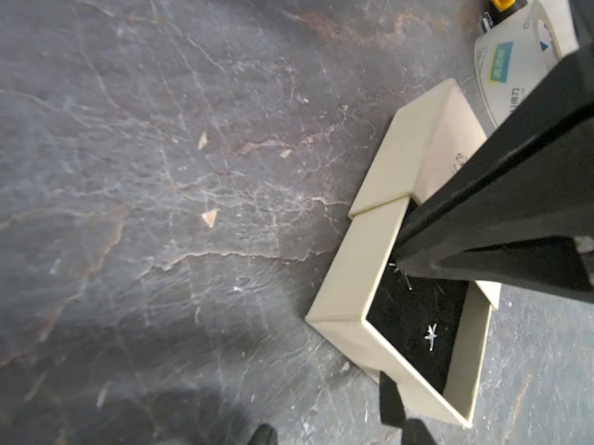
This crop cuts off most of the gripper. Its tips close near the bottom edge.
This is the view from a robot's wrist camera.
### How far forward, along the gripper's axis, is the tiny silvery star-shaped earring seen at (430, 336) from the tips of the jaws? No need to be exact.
The tiny silvery star-shaped earring seen at (430, 336) is 0.06 meters ahead.

